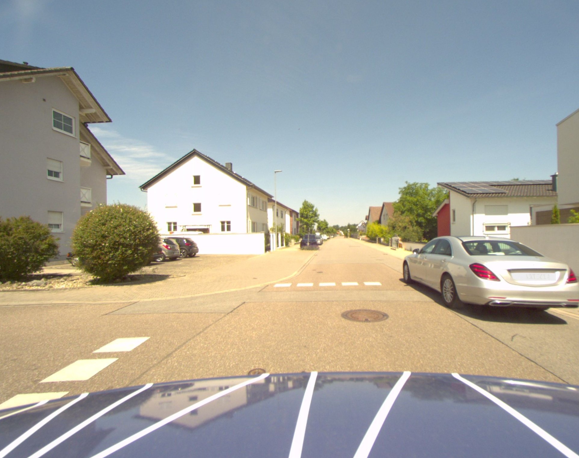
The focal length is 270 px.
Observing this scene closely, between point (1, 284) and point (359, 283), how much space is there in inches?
483

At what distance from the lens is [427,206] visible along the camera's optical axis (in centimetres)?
3951

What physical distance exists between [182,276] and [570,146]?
18494mm

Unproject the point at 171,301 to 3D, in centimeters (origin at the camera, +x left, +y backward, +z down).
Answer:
(315, -776, 197)

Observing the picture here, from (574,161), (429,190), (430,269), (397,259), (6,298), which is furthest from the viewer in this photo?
(429,190)

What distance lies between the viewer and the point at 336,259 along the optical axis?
19337mm

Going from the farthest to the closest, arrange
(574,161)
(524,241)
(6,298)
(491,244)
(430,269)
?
(491,244), (574,161), (524,241), (6,298), (430,269)

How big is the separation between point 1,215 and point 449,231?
30.9 meters

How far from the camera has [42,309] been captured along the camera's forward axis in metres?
7.31

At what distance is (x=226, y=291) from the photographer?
8.78m

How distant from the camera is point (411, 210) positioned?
1700 inches

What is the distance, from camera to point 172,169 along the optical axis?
97.4ft

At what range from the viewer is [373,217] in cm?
7353

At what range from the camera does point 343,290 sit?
8.39 meters

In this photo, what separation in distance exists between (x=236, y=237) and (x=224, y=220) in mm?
5615

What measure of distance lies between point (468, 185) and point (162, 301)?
84.8ft

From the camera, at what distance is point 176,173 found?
97.2 feet

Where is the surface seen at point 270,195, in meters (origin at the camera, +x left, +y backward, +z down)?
(2.15, -35.28, -4.24)

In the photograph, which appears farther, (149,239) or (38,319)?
(149,239)

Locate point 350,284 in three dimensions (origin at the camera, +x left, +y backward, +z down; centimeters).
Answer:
(-214, -927, 192)

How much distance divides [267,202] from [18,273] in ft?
90.8

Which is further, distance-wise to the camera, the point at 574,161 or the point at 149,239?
the point at 574,161
